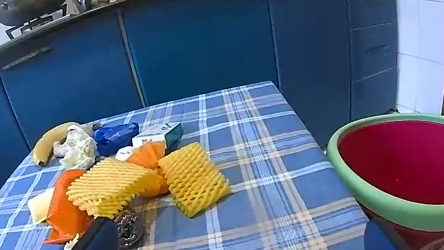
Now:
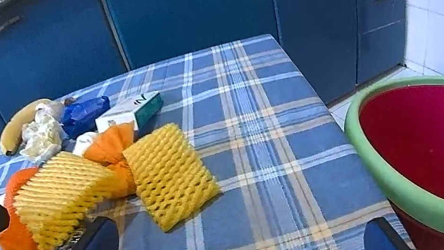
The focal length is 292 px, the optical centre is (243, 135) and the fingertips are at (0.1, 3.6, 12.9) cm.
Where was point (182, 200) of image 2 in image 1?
[204, 195]
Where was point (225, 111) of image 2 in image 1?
[234, 139]
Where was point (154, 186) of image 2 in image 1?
[182, 185]
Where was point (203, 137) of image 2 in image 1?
[216, 157]
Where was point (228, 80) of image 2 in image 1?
[236, 116]
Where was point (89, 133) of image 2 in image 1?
[128, 147]
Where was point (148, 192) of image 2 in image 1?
[177, 189]
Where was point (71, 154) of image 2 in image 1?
[116, 160]
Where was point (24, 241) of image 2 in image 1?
[71, 223]
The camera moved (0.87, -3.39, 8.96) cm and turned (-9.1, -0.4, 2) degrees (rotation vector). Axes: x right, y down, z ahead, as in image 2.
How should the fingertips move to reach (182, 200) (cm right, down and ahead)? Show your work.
In image 1: (204, 195)
Lens distortion: small
Corrected for the turn = (204, 195) rotated by (9.1, 0.4, -2) degrees = (208, 149)
Parallax in y = 149 − 200 = -51 px
Pixels from centre = 149 − 135 = 14 px
Depth = (focal length × move down − pixels from centre × move ahead) ÷ parallax = (292 × (-3.39) − 14 × 8.96) ÷ (-51) = (-989.88 − 125.44) ÷ (-51) = -1115.32 ÷ (-51) = 21.9 cm
Right of the camera ≈ -4.8 cm
Down from the camera ≈ 5.1 cm
Offset = (right, down, depth) − fingertips = (-4.8, 5.1, 21.9) − (0.1, 3.6, 12.9) = (-4.9, 1.5, 9.0) cm
Would closing now pinch that exact spot? no
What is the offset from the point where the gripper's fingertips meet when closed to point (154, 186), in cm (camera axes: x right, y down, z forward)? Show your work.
In image 1: (182, 185)
Lens distortion: small
Corrected for the turn = (182, 185) rotated by (9.1, 0.4, -2) degrees = (186, 140)
Parallax in y = 140 − 186 = -46 px
Pixels from centre = 140 − 135 = 5 px
Depth = (focal length × move down − pixels from centre × move ahead) ÷ parallax = (292 × (-3.39) − 5 × 8.96) ÷ (-46) = (-989.88 − 44.8) ÷ (-46) = -1034.68 ÷ (-46) = 22.5 cm
Right of the camera ≈ -7.2 cm
Down from the camera ≈ 4.1 cm
Offset = (right, down, depth) − fingertips = (-7.2, 4.1, 22.5) − (0.1, 3.6, 12.9) = (-7.3, 0.5, 9.6) cm
Would closing now pinch that exact spot? no
